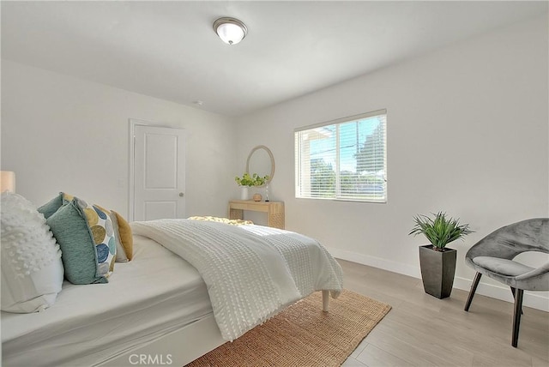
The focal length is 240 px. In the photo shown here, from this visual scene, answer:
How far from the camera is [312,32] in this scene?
6.97 ft

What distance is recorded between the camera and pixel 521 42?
2047mm

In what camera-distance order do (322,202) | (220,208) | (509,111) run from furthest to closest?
(220,208)
(322,202)
(509,111)

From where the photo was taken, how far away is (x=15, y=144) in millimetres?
2682

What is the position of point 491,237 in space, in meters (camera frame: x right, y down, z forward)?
(1.79, 0.44, 1.94)

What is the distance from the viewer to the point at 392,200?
2.80 meters

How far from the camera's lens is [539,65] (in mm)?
1966

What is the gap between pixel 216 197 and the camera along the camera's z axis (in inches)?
180

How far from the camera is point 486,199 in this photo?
220cm

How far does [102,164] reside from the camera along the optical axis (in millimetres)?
3293

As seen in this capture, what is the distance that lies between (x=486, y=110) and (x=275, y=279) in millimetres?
2464

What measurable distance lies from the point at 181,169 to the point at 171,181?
0.84 ft

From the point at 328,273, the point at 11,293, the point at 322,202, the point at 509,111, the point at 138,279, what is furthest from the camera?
the point at 322,202

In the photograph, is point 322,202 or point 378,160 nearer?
point 378,160

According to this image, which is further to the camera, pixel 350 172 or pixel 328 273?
pixel 350 172

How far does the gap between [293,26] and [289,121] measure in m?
1.89

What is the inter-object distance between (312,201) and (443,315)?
206 cm

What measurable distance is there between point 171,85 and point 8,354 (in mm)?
3248

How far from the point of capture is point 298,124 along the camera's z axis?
3781 millimetres

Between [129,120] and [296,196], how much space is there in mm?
2788

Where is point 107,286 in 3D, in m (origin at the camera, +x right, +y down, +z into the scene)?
(-0.73, 0.45, 1.04)

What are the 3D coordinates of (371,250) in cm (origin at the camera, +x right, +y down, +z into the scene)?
(122, 84, 296)

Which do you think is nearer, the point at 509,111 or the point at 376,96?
the point at 509,111
